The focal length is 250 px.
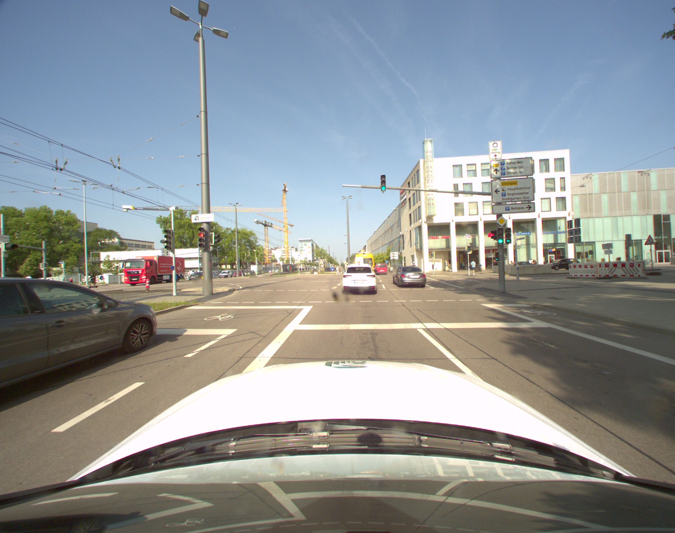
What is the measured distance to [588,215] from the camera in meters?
48.0

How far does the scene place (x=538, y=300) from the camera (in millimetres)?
9868

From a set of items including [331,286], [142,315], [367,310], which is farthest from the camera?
[331,286]

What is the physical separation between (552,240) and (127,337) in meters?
62.7

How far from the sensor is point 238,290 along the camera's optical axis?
1582 centimetres

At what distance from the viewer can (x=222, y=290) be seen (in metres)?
15.7

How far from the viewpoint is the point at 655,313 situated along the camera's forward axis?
6525mm

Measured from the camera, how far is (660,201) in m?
47.0

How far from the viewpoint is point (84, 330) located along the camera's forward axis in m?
3.68

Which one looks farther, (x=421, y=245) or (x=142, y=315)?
(x=421, y=245)

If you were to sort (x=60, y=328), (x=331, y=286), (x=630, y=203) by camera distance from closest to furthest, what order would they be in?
(x=60, y=328), (x=331, y=286), (x=630, y=203)

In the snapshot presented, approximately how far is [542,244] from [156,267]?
2424 inches

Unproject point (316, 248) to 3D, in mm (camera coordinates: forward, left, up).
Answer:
(54386, 5624, 3464)

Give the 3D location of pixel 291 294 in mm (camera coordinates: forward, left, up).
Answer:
(13431, 2712, -1556)

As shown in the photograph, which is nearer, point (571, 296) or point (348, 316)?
point (348, 316)

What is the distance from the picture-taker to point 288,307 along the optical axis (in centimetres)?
931

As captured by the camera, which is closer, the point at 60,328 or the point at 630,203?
the point at 60,328

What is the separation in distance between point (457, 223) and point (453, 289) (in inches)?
1486

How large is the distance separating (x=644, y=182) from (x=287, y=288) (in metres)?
69.6

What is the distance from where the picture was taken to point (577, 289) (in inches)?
473

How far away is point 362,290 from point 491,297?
18.8 ft

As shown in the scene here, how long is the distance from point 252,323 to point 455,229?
46878mm

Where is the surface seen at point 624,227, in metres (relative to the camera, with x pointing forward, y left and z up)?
(47.46, -53.05, 7.06)
